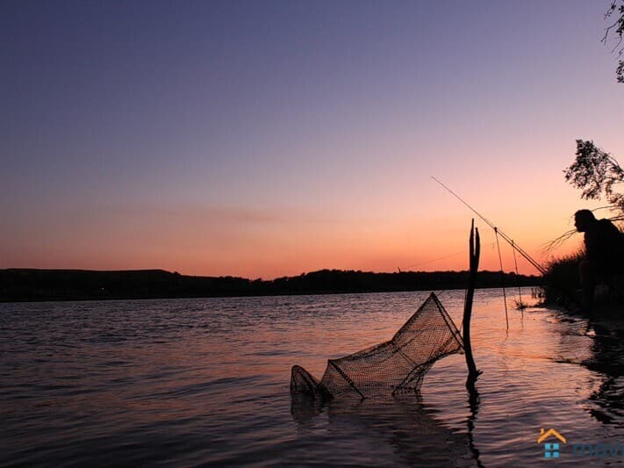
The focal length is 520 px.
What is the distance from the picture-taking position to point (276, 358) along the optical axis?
14172 mm

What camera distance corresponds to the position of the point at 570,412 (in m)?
6.40

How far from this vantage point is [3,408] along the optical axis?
8.81 m

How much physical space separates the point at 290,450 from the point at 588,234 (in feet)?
35.1

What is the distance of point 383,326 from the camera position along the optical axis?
24.0 metres

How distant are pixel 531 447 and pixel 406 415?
204 cm

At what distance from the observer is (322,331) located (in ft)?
72.7

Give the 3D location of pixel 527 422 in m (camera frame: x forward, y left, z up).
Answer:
(6.13, -2.57, -2.26)

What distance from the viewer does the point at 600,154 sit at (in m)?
25.4

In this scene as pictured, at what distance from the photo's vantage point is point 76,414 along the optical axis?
823cm

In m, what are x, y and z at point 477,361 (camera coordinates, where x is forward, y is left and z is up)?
(11.41, -3.69, -2.83)

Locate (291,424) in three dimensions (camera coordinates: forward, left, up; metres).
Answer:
(6.91, 0.27, -2.54)

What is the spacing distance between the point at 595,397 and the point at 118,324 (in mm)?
27954

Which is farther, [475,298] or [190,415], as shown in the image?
[475,298]

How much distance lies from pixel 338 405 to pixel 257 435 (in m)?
1.74

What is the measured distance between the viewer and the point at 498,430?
19.5 ft

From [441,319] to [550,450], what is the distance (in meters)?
3.29

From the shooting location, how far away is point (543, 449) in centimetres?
514

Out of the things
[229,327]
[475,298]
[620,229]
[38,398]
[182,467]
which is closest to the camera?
[182,467]

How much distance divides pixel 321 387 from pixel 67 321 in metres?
29.4

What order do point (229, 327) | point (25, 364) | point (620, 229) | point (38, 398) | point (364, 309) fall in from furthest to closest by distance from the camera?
point (364, 309)
point (229, 327)
point (620, 229)
point (25, 364)
point (38, 398)

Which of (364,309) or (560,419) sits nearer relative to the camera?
(560,419)

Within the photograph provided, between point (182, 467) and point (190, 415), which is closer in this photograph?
point (182, 467)
